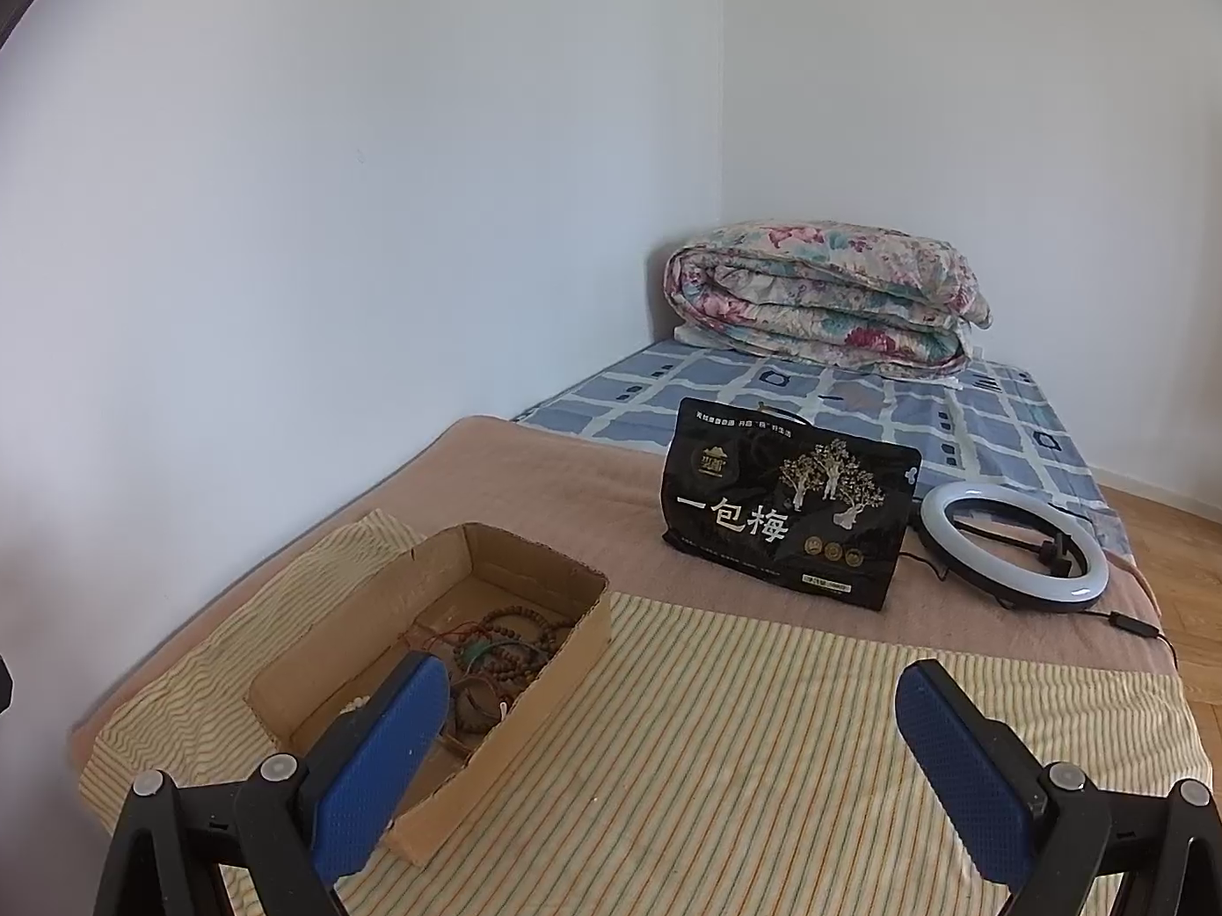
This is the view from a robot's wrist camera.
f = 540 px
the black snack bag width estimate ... 6 inches.
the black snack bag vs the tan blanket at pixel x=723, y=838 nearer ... The tan blanket.
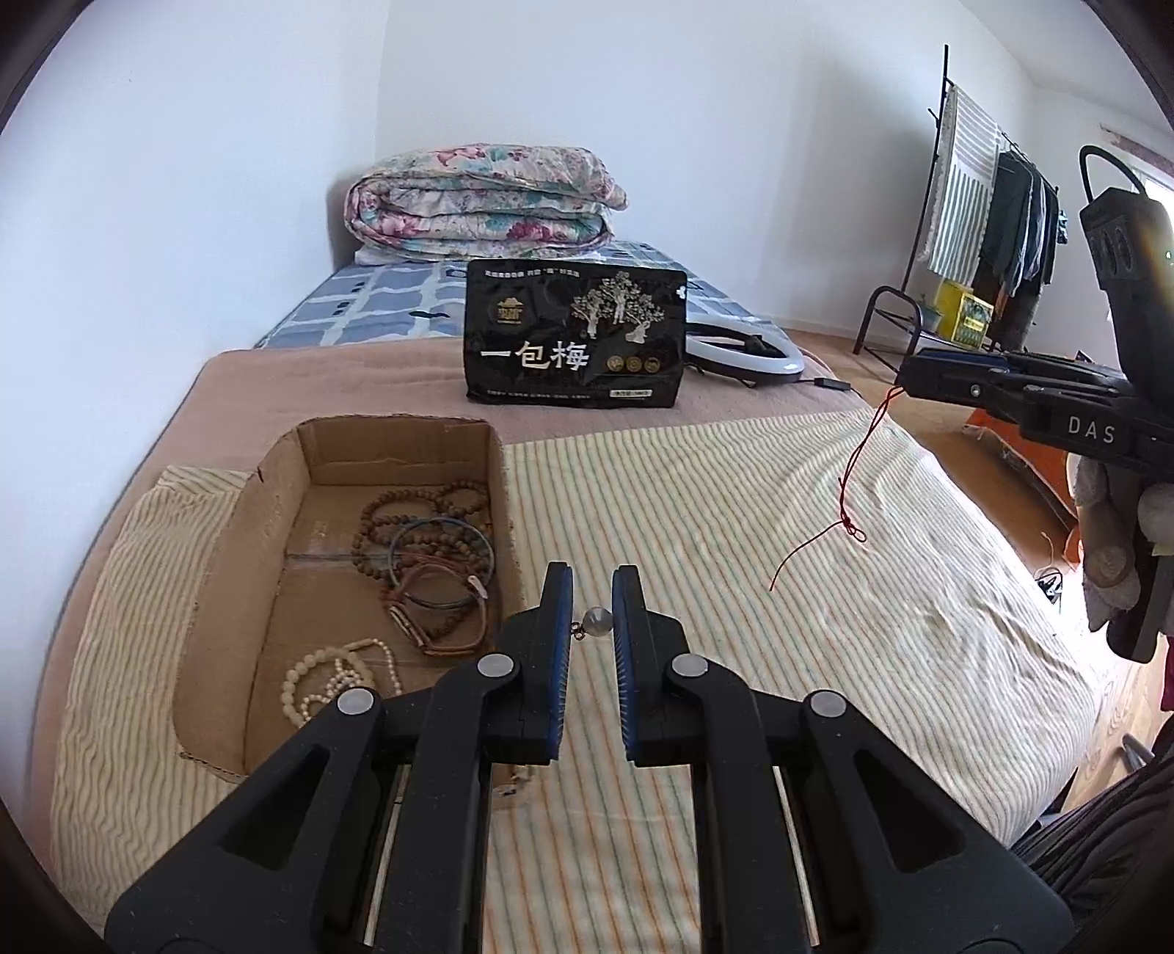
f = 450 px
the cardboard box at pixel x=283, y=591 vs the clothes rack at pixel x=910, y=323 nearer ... The cardboard box.
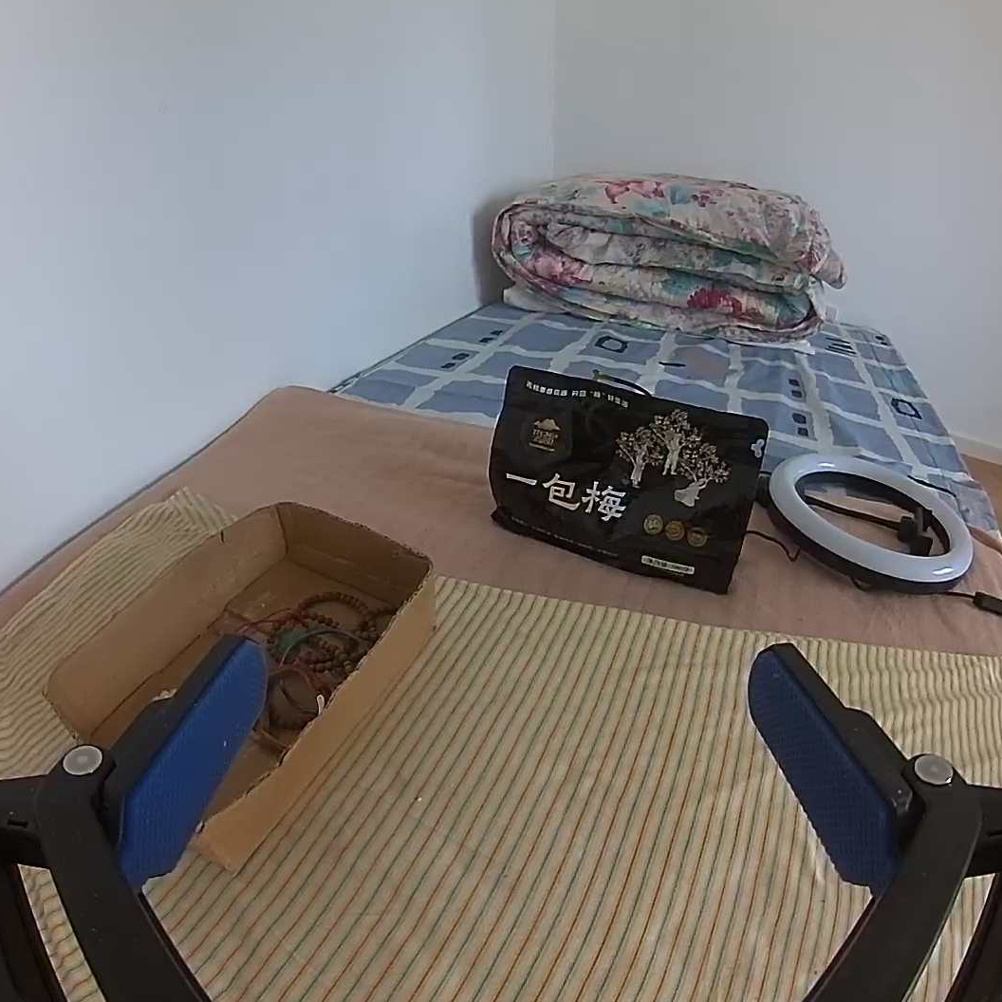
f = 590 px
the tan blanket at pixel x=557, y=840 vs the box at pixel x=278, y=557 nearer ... The tan blanket.
